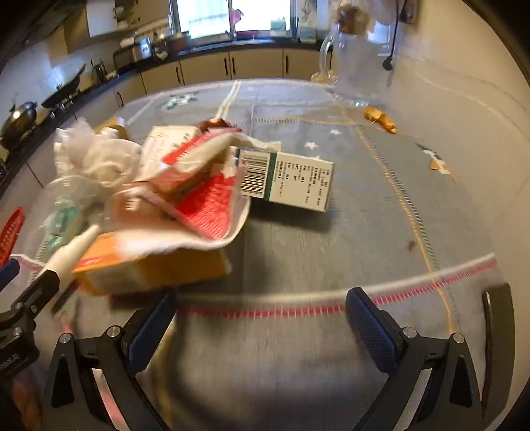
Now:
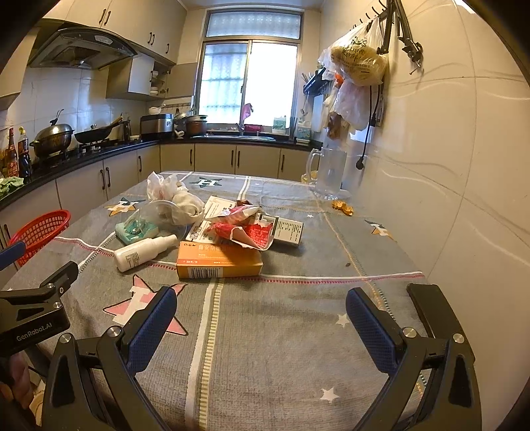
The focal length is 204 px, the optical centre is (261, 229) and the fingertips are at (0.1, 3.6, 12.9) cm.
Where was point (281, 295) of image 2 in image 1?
[285, 359]
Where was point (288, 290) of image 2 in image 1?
[302, 339]
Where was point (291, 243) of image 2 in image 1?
[308, 209]
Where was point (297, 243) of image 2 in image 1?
[321, 208]
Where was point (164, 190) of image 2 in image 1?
[71, 154]
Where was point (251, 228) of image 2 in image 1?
[211, 185]
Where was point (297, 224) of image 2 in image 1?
[321, 167]
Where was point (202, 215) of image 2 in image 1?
[131, 173]
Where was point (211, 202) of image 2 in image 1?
[153, 139]
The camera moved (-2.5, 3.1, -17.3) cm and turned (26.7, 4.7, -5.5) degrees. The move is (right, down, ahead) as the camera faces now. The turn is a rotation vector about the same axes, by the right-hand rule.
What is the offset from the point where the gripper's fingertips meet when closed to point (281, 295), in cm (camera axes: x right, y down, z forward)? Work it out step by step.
Match in image 1: (285, 359)
Lens distortion: large, but it mostly cancels out here
With the camera's turn undone = (285, 359) rotated by (-26.7, -4.7, 5.5) degrees = (251, 572)
Disparity in y = 572 - 295 = 277 px
Pixels from centre = 572 - 229 = 343 px
Depth = (focal length · move down - pixels from centre · move ahead) / disparity = (204 · 3.1 - 343 · (-17.3)) / 277 = (632.4 - (-5933.9)) / 277 = 6566.3 / 277 = 23.7 cm
Right of the camera ≈ 2.5 cm
Down from the camera ≈ 8.1 cm
From the fingertips = (right, down, depth) - fingertips = (2.5, 8.1, 23.7) - (0.1, 3.6, 12.9) = (2.4, 4.5, 10.8) cm
Between the fingers? no
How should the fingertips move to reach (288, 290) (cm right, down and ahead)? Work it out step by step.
Match in image 1: (302, 339)
Lens distortion: large, but it mostly cancels out here
With the camera's turn undone = (302, 339) rotated by (-26.7, -4.7, 5.5) degrees = (279, 522)
Disparity in y = 522 - 290 = 232 px
Pixels from centre = 522 - 229 = 293 px
Depth = (focal length · move down - pixels from centre · move ahead) / disparity = (204 · 3.1 - 293 · (-17.3)) / 232 = (632.4 - (-5068.9)) / 232 = 5701.3 / 232 = 24.6 cm
Right of the camera ≈ 3.4 cm
Down from the camera ≈ 7.7 cm
From the fingertips = (right, down, depth) - fingertips = (3.4, 7.7, 24.6) - (0.1, 3.6, 12.9) = (3.3, 4.1, 11.7) cm
Between the fingers? no
